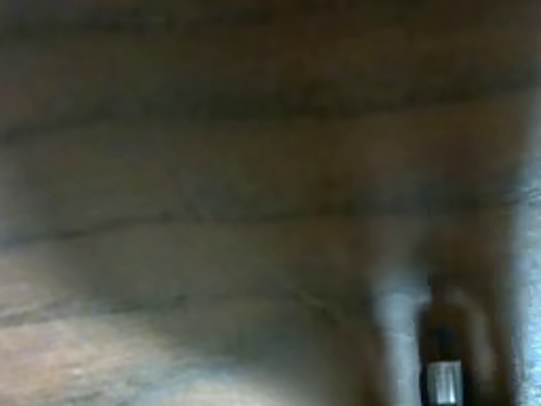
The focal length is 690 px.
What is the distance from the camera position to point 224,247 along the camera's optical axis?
0.07 meters

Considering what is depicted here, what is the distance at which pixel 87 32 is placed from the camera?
5.8cm

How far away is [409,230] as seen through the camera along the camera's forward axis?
2.56 inches

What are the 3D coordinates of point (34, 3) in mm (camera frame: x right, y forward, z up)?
(-17, 58, 15)

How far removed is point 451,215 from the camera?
63 mm

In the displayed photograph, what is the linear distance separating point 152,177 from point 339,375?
0.104 feet

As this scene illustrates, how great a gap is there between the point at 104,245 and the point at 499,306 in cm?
4.0

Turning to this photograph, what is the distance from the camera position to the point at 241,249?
0.227 ft

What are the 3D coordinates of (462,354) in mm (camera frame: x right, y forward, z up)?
(22, 74, -17)

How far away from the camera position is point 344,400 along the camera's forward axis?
0.266ft

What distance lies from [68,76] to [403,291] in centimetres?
3.6

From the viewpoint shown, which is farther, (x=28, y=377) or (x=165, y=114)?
(x=28, y=377)

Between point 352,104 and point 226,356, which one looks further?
point 226,356

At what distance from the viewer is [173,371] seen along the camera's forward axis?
0.08 meters

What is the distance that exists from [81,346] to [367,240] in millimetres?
35

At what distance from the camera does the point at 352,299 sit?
0.07 m

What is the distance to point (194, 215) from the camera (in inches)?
2.65

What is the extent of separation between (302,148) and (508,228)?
0.02m

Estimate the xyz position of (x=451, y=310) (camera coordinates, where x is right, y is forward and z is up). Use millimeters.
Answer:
(19, 71, -11)

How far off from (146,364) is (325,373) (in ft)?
0.07

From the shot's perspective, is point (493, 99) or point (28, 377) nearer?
point (493, 99)
